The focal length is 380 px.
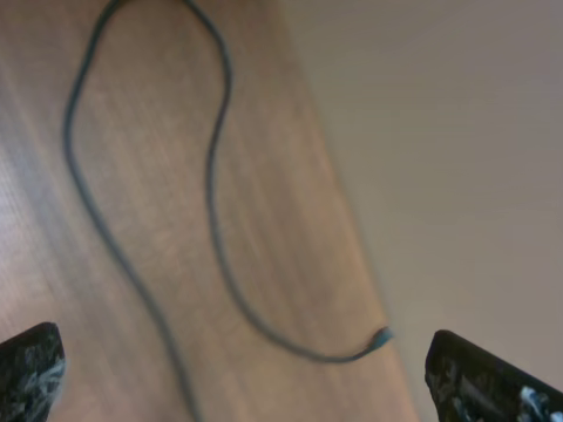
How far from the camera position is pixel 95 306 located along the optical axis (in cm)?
22.5

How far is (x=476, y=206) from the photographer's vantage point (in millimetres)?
320

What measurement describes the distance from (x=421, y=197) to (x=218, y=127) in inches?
7.40

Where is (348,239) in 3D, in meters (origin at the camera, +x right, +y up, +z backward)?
(0.069, -0.030, -0.401)

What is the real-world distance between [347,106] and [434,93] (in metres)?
0.077

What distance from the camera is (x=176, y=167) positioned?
11.01 inches

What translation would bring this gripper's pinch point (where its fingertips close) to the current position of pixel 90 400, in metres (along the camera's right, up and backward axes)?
(-0.104, -0.078, -0.120)

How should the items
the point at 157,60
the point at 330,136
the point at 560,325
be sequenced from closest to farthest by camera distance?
the point at 157,60 → the point at 560,325 → the point at 330,136

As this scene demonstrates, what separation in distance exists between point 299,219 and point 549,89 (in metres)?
0.206

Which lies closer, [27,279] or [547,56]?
[27,279]

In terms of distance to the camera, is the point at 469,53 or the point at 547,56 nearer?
the point at 547,56

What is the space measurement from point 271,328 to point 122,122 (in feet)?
0.649

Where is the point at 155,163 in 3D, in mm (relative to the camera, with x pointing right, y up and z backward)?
(-91, 34, -269)

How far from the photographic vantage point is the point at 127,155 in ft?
0.838

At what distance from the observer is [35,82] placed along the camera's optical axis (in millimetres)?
223

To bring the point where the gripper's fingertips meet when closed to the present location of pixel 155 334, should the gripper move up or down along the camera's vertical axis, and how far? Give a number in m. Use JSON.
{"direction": "down", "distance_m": 0.049}

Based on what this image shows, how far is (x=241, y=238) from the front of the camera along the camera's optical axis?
0.309m

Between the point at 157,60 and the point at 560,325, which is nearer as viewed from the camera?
the point at 157,60

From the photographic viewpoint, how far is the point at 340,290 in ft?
1.248

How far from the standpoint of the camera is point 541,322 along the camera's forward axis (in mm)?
319

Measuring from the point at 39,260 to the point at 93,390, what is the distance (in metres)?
0.084

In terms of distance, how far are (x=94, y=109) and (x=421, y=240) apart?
29.5 cm

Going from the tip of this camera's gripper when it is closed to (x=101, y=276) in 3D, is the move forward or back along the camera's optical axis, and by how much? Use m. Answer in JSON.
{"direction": "forward", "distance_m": 0.136}

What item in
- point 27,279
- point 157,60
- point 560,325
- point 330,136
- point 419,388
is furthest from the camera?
point 419,388

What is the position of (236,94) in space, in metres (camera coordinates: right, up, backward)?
(-0.040, 0.102, -0.332)

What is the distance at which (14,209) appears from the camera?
0.204 m

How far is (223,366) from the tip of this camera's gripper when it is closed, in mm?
204
